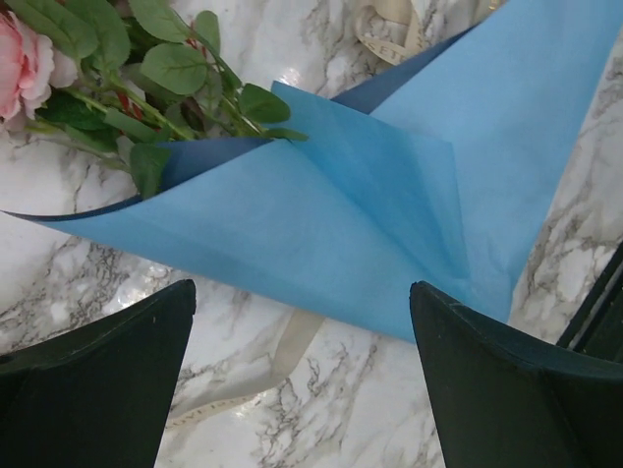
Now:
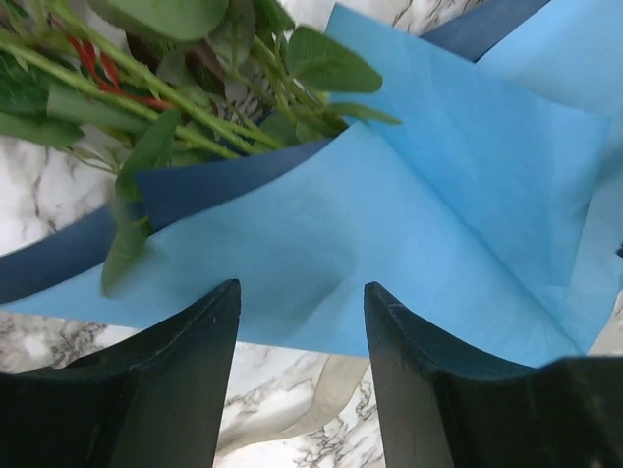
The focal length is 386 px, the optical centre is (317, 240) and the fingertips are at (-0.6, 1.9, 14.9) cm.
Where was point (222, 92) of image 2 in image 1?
[203, 130]
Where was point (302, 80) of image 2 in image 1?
[249, 117]
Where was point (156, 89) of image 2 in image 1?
[162, 123]
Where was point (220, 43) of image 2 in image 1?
[201, 99]
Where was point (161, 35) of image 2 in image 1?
[167, 92]
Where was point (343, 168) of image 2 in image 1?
[270, 163]
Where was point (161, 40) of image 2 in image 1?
[166, 99]
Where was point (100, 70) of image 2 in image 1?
[131, 111]
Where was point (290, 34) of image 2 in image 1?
[241, 90]
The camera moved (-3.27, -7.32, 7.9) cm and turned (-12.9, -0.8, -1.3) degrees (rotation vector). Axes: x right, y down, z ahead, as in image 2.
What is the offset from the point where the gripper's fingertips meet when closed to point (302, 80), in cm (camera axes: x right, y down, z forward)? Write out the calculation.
Same point in image 1: (249, 117)
Lens distortion: small
Without the rotation = (249, 117) rotated by (12.9, 0.8, 1.3) degrees = (252, 11)
Parallax in y = 11 - 80 = -69 px
Pixels from centre = 11 - 240 = -229 px
Depth = (focal length * move down - pixels from centre * move ahead) / parallax = (386 * (-7.32) - (-229) * 7.9) / (-69) = (-2825.52 - (-1809.1)) / (-69) = -1016.42 / (-69) = 14.7 cm
Right of the camera = (x - centre x) * depth / focal length = (302 - 317) * 14.7 / 386 = -0.6 cm
Down from the camera = (y - centre y) * depth / focal length = (80 - 240) * 14.7 / 386 = -6.1 cm
From the fingertips = (right, down, depth) - fingertips = (-0.6, -6.1, 14.7) - (-0.6, 1.9, 14.9) = (0.0, -8.0, -0.2) cm
Would closing now pinch that exact spot? no
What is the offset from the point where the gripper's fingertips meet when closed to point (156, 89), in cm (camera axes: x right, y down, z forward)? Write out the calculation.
Same point in image 1: (162, 123)
Lens distortion: small
Without the rotation = (162, 123) rotated by (12.9, 0.8, 1.3) degrees = (157, 16)
Parallax in y = 16 - 89 = -73 px
Pixels from centre = 16 - 240 = -224 px
Depth = (focal length * move down - pixels from centre * move ahead) / parallax = (386 * (-7.32) - (-224) * 7.9) / (-73) = (-2825.52 - (-1769.6)) / (-73) = -1055.92 / (-73) = 14.5 cm
Right of the camera = (x - centre x) * depth / focal length = (156 - 317) * 14.5 / 386 = -6.0 cm
Down from the camera = (y - centre y) * depth / focal length = (89 - 240) * 14.5 / 386 = -5.7 cm
From the fingertips = (right, down, depth) - fingertips = (-6.0, -5.7, 14.5) - (-0.6, 1.9, 14.9) = (-5.4, -7.6, -0.4) cm
Would closing now pinch that exact spot? no
